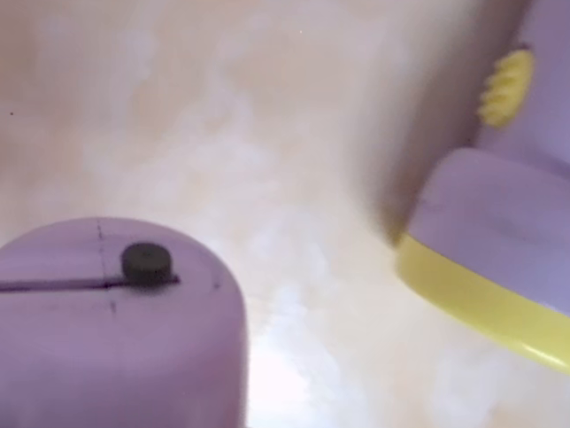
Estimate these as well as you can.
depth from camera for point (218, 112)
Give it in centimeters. About 13.7cm from the camera.
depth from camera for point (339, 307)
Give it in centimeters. About 17.2cm from the camera.
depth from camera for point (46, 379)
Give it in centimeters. About 6.5cm from the camera.
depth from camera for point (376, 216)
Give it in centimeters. About 16.7cm from the camera.
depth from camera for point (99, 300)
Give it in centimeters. About 7.2cm from the camera.
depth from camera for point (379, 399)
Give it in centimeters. About 19.0cm from the camera.
